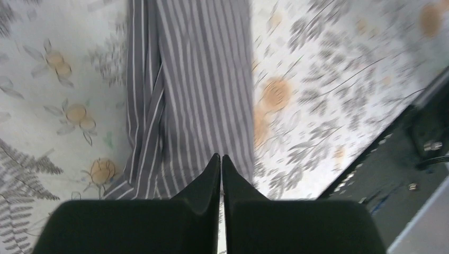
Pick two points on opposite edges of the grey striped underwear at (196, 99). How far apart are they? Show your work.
Physical size ≈ 9.8 cm
Opposite edges: (127, 99), (252, 99)
Size in the image = 252 - 127 = 125 px
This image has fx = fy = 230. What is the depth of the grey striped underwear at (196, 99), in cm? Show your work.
Distance = focal length · physical size / size in the image = 230 · 9.8 / 125 = 18.0 cm
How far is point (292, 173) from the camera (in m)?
0.22
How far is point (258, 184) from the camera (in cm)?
20.9
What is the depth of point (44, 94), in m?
0.15
